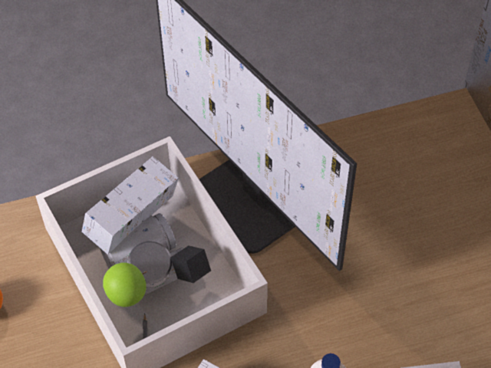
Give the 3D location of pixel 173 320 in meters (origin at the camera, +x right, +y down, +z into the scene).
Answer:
(-0.141, 0.268, 2.022)

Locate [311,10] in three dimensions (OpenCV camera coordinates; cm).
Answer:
(23.6, -61.9, 367.5)

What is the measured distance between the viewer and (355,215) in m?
2.16

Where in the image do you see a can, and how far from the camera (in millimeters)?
[151,261], 1991 millimeters

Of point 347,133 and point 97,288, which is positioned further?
point 347,133

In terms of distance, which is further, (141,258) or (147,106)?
(147,106)

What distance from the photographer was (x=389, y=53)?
3.56 meters

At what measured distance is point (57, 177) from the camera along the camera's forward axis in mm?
3267

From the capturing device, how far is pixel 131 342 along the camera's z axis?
6.550ft

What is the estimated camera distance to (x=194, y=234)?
2136 millimetres

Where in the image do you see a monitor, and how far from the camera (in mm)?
(255, 141), 1970 mm

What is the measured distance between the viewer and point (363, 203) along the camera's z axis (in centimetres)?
218.0

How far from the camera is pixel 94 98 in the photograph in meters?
3.45

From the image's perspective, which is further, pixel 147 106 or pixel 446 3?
pixel 446 3

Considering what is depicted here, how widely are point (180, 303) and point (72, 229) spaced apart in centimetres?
28.9

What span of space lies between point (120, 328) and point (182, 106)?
0.49 m

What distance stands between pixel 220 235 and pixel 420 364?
1.513ft

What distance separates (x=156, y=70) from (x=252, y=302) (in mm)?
1703

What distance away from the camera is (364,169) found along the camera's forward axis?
2230 mm
